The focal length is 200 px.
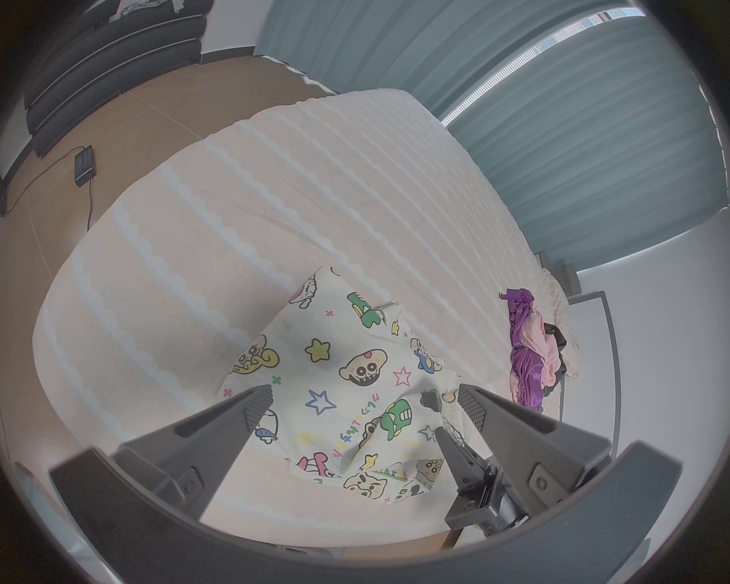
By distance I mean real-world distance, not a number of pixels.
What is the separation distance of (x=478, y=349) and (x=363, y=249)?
0.335 meters

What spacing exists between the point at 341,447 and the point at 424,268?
303 mm

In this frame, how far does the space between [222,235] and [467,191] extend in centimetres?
75.3

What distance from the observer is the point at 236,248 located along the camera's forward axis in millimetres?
195

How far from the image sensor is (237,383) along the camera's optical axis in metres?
0.133

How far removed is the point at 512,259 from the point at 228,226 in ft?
3.113

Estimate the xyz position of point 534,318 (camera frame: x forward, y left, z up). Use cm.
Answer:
(48.1, -51.7, -8.1)

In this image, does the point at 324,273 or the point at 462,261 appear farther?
the point at 462,261

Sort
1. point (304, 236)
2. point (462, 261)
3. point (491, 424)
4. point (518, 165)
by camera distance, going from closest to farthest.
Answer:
point (491, 424) → point (304, 236) → point (462, 261) → point (518, 165)

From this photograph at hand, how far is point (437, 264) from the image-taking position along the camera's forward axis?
38.1cm

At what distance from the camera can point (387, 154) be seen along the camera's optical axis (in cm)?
40.4

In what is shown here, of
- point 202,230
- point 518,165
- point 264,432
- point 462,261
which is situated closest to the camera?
point 264,432

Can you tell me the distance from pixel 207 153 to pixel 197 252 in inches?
6.26

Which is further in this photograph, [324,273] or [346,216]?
[346,216]

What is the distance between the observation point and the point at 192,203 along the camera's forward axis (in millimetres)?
174

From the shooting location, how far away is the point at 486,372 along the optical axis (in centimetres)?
39.0

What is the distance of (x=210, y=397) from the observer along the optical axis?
0.142 m

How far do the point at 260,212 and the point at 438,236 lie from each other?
1.161 feet

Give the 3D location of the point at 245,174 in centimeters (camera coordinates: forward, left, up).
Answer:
(21.8, 16.0, 15.9)

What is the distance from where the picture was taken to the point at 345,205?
0.965 ft

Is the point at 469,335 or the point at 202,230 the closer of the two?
the point at 202,230

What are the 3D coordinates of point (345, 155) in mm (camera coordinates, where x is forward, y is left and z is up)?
(329, 35, 261)

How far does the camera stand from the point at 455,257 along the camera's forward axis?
0.429 m
